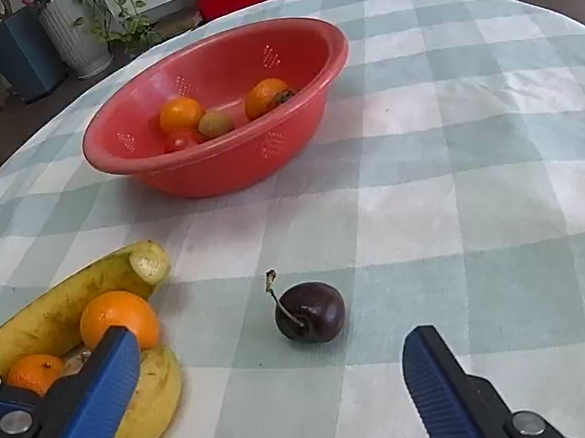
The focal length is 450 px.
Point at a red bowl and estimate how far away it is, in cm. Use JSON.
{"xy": [305, 53], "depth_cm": 32.3}
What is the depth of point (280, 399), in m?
0.177
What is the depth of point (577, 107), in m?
0.232
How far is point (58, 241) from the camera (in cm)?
32.5
